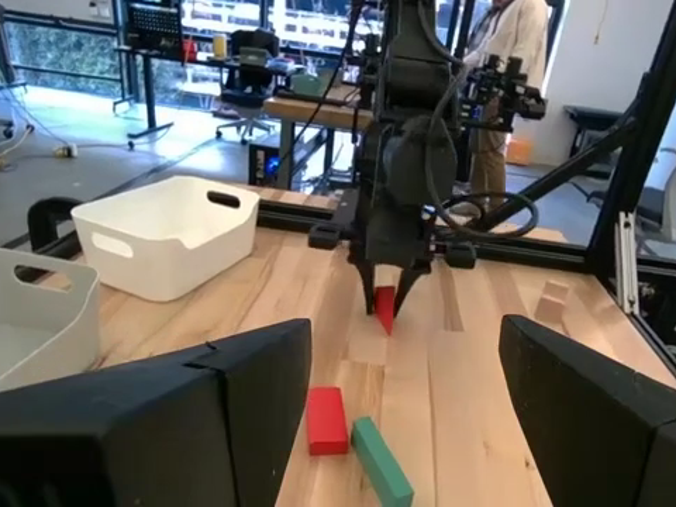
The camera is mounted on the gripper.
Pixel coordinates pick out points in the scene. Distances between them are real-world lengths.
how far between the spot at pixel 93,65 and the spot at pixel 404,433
Approximately 490.0 cm.
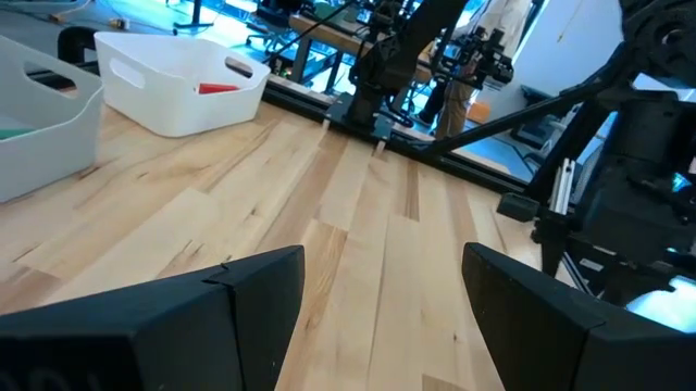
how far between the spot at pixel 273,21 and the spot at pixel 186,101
Approximately 337.7 cm.
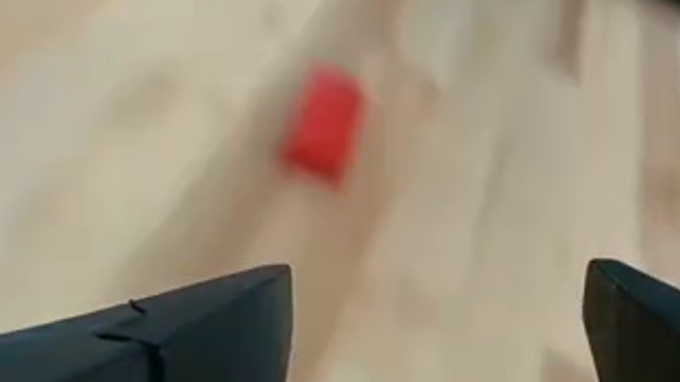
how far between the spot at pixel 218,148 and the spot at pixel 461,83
Approximately 17.0 cm.
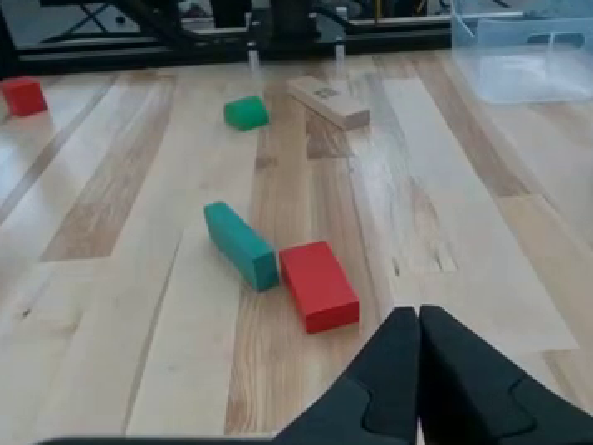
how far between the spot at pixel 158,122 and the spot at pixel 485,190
Approximately 33.0 cm.
